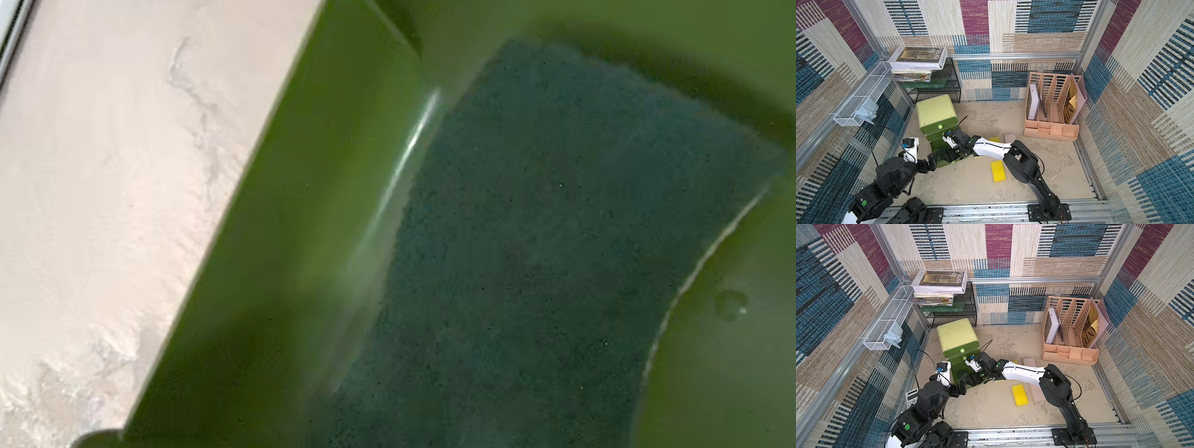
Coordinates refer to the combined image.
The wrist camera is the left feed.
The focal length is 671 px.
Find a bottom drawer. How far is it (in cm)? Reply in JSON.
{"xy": [279, 189], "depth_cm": 16.7}
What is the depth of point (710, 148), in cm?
14.4
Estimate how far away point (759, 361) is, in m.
0.14
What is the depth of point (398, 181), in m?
0.19
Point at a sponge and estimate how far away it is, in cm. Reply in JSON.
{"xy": [528, 343], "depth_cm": 15.7}
